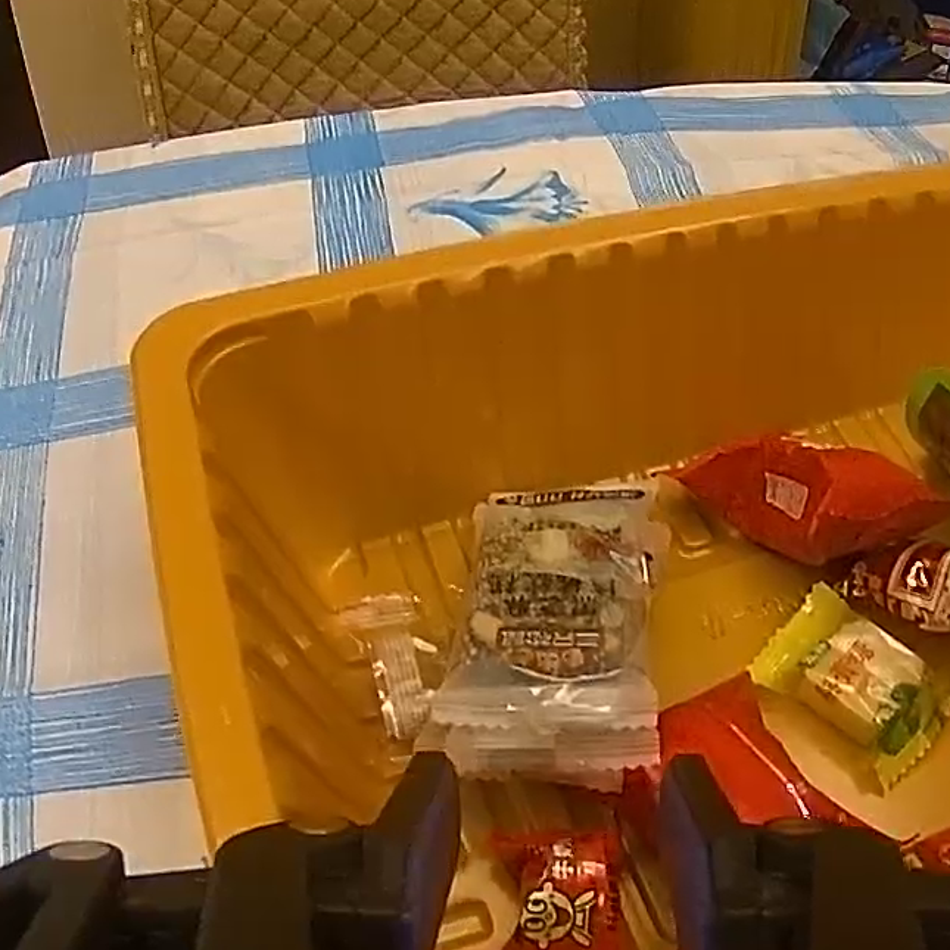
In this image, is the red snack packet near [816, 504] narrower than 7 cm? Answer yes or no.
Yes

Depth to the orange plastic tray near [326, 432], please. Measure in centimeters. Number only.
25.8

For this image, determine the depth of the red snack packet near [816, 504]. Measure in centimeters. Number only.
24.7

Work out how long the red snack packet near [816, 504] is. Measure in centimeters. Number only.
6.4

